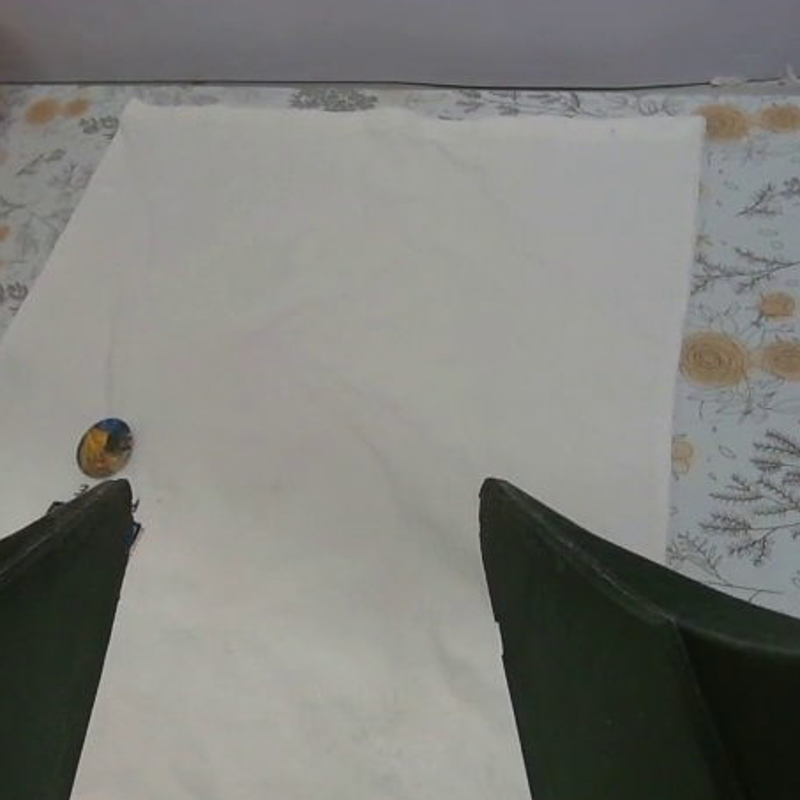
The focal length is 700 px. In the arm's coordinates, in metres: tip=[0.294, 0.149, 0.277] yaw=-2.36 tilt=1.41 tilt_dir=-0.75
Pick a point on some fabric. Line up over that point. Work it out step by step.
Fabric: at (338, 316)
Spot straight below the gripper: (423, 685)
Offset right in the picture: about -0.039 m
Offset up in the picture: about 0.247 m
Picture right, in the arm's axes = (cos(yaw), sin(yaw)) = (cos(-2.36), sin(-2.36)) = (-0.710, -0.704)
Picture up, in the arm's axes = (-sin(yaw), cos(yaw)) = (0.704, -0.710)
Move = offset right * picture right + offset up * picture up = -0.039 * (-0.710, -0.704) + 0.247 * (0.704, -0.710) = (0.202, -0.148) m
Target = tip + move = (0.294, 0.149) + (0.202, -0.148) = (0.496, 0.001) m
Length of the move = sqrt(0.202^2 + (-0.148)^2) = 0.250 m
Lined up already (within 0.02 m)? 0.250 >= 0.02, so no
